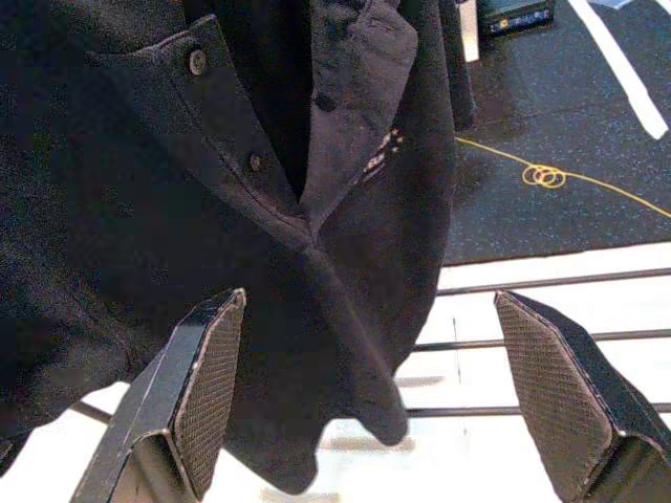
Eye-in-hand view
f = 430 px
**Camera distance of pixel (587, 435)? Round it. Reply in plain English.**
7 cm.

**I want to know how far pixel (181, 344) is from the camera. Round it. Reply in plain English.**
Pixel (181, 344) sits about 8 cm away.

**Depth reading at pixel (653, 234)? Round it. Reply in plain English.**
Estimated at 80 cm.

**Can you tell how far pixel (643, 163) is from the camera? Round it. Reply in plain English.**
Looks like 89 cm.

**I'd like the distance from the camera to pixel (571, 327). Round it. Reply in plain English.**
Depth: 9 cm.

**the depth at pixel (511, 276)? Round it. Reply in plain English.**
Depth: 84 cm.

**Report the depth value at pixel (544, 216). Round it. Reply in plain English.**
It's about 90 cm away.

